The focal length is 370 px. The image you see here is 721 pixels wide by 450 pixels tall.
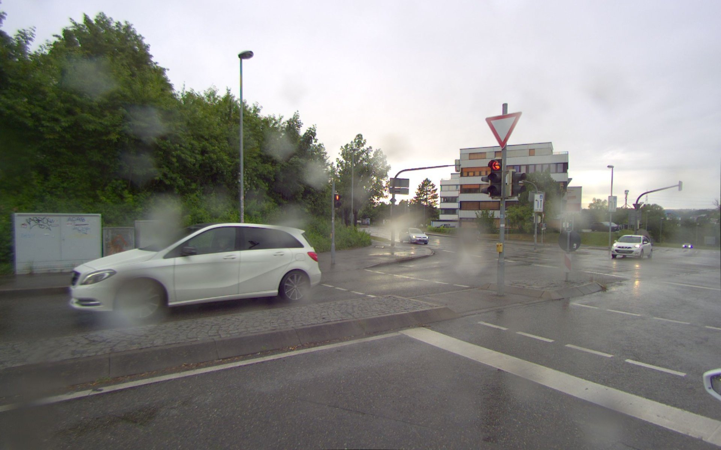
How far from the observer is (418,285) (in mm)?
9407

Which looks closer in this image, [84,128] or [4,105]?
[4,105]

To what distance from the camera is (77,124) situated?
1248cm

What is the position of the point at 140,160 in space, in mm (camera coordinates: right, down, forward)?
(-8434, -2444, 14013)

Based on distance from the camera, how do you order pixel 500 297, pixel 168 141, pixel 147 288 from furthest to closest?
pixel 168 141, pixel 500 297, pixel 147 288

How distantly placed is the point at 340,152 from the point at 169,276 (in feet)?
149

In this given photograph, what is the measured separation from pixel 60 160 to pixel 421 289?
508 inches

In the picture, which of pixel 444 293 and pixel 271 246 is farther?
pixel 444 293

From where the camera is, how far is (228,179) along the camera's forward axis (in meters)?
18.7

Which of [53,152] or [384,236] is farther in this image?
[384,236]

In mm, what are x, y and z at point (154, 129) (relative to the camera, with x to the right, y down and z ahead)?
(-7783, -3527, 13769)

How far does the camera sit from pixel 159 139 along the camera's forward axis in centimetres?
1403

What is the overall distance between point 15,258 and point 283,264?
25.1 feet

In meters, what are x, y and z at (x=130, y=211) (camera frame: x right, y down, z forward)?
(-8.34, -0.57, 13.25)

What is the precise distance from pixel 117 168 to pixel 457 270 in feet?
42.7

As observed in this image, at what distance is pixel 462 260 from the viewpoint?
17.1m

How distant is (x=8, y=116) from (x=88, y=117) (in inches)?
77.9

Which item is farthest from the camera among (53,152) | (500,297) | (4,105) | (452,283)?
(53,152)

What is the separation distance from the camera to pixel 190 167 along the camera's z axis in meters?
16.6

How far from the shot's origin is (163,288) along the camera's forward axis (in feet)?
19.7

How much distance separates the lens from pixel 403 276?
1113cm

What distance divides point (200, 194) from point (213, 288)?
11.2m

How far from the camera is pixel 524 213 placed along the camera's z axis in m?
57.7
